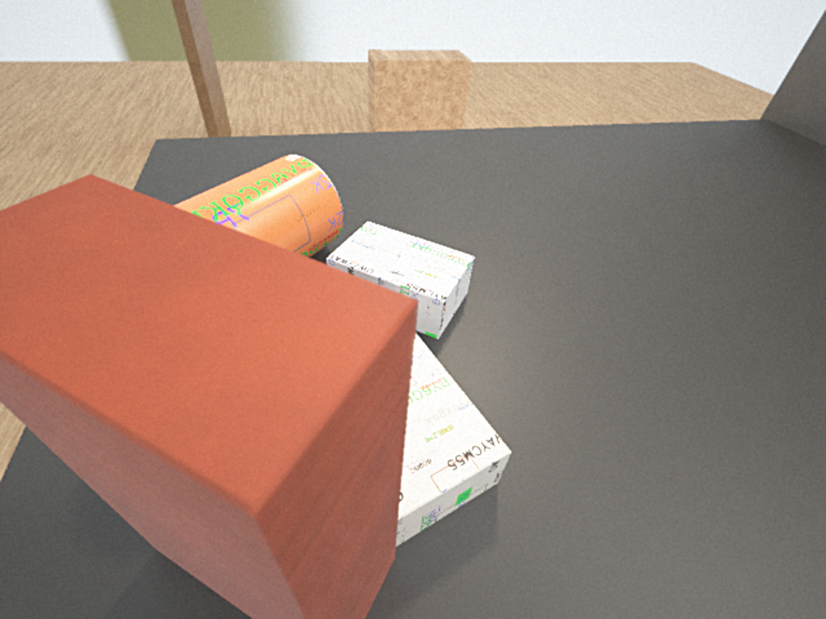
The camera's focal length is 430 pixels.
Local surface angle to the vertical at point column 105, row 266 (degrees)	90
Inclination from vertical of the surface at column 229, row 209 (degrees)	68
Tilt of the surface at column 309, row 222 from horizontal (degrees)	73
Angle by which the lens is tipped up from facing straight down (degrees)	46
